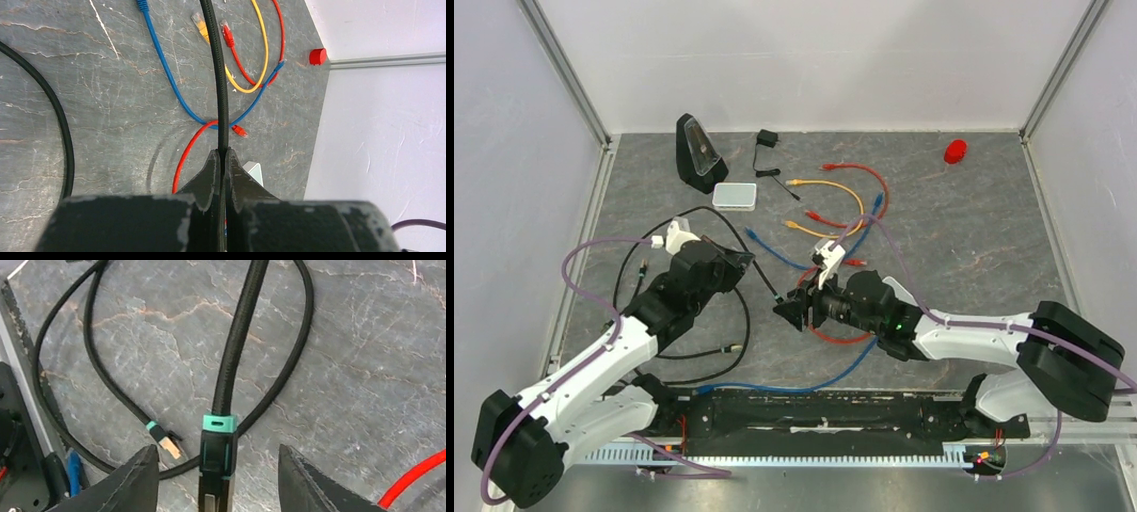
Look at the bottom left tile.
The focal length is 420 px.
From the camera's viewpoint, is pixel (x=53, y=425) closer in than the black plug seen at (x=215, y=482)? no
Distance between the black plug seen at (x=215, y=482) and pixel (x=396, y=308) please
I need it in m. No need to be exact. approximately 0.22 m
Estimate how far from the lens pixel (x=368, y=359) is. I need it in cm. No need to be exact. approximately 29 cm
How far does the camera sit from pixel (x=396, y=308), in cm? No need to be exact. approximately 29 cm
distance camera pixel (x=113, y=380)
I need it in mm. approximately 380 mm
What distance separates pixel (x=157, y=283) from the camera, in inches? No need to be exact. approximately 16 in
